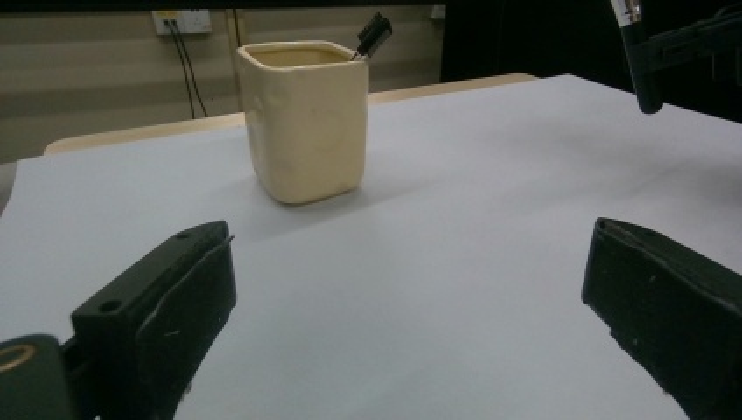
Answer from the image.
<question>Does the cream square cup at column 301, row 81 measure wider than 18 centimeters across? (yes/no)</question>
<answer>no</answer>
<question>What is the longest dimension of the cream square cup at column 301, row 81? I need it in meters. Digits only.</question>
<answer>0.132</answer>
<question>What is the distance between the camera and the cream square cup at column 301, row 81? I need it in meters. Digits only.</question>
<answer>0.248</answer>
